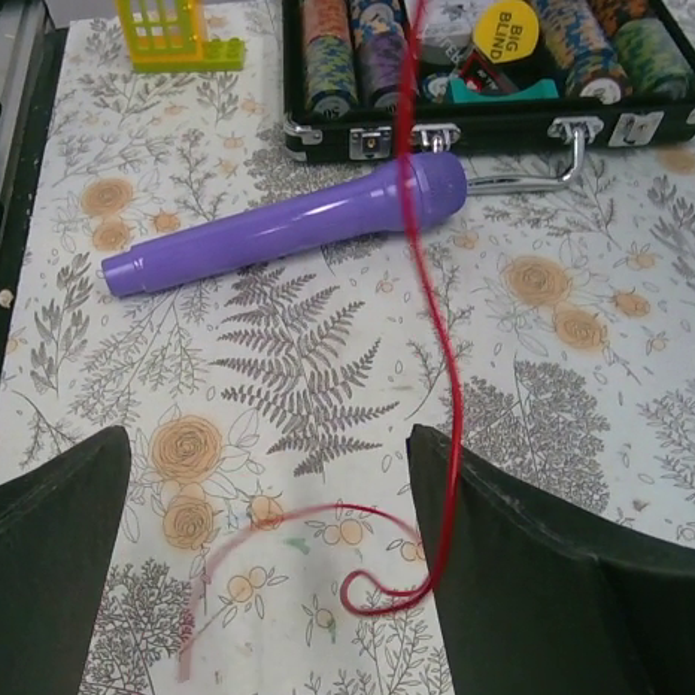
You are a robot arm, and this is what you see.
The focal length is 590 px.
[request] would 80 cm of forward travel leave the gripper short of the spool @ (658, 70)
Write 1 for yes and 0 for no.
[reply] 0
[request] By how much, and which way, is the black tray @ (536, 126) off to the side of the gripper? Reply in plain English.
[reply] 17.9 cm right or so.
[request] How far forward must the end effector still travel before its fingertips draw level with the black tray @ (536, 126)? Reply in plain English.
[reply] Roughly 29.9 cm ahead of the tips.
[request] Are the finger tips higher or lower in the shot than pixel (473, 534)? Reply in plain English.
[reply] In the shot, the finger tips appear higher than pixel (473, 534).
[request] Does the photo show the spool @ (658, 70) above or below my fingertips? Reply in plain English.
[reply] The spool @ (658, 70) appears above the fingertips in the photo.
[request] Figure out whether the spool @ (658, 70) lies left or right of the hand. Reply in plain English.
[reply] Hmm, right.
